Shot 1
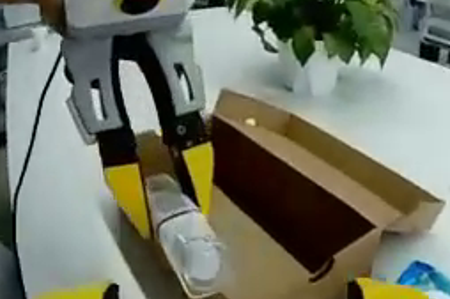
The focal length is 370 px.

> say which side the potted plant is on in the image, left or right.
right
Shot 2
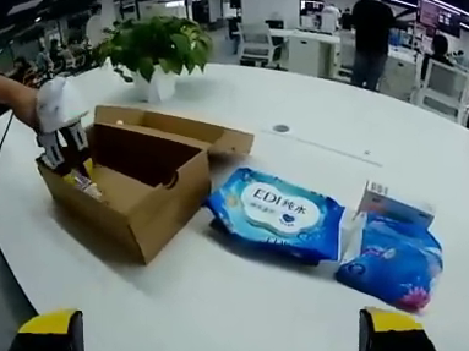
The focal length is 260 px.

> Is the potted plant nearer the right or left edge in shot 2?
left
